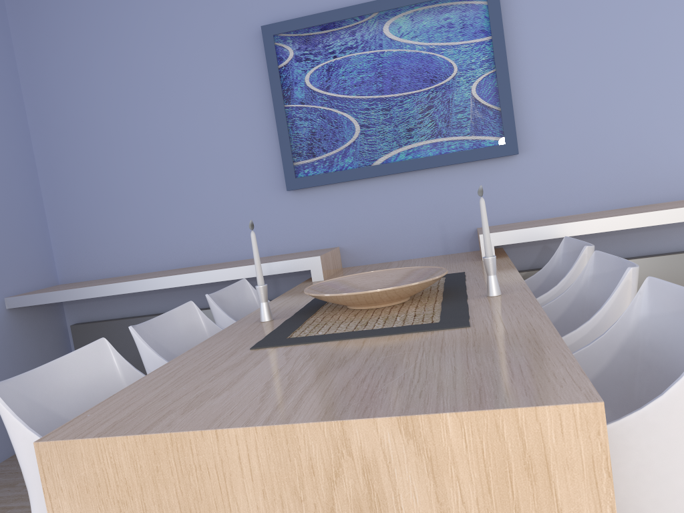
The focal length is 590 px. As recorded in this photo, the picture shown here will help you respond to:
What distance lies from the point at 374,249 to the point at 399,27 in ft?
3.88

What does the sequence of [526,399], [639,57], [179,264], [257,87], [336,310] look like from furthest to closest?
[179,264] > [257,87] > [639,57] > [336,310] > [526,399]

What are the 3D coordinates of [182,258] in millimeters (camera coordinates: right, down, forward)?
(-958, 10, 3547)

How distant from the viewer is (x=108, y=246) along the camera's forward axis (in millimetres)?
3635

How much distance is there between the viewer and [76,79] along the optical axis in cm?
355

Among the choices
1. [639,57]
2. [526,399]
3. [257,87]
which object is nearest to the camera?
[526,399]

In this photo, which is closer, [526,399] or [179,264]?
[526,399]

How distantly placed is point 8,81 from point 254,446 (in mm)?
3403

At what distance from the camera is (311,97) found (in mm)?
3212

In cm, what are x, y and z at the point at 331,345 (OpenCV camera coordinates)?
(-3, 23, 152)

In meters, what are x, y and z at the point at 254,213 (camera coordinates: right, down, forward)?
(-0.50, -0.25, 3.42)

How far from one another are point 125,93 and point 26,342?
156 cm

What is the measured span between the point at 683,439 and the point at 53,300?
3088 mm

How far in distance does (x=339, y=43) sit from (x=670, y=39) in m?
1.64

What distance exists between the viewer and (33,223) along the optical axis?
359 cm

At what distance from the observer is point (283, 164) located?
10.8ft

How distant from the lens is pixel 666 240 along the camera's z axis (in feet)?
9.86

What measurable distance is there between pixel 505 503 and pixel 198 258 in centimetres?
284

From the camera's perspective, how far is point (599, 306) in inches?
77.3

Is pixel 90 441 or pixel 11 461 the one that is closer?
pixel 90 441

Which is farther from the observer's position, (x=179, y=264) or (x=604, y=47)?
(x=179, y=264)

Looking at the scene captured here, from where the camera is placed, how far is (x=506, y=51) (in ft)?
10.0

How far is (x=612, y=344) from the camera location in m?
1.45
